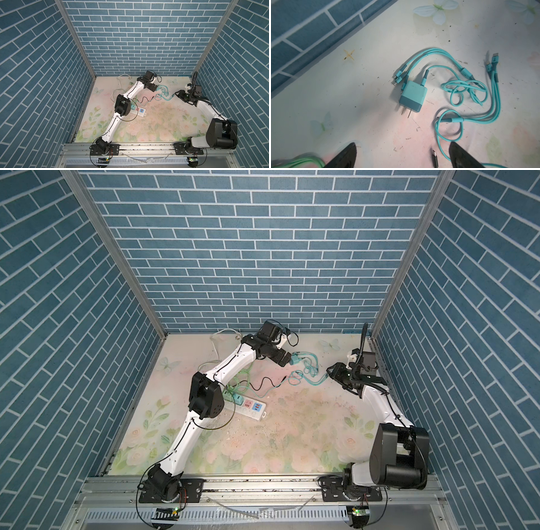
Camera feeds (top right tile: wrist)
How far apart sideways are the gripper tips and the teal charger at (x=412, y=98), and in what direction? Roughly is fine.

2 centimeters to the right or so.

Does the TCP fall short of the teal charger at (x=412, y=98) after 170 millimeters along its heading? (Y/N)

N

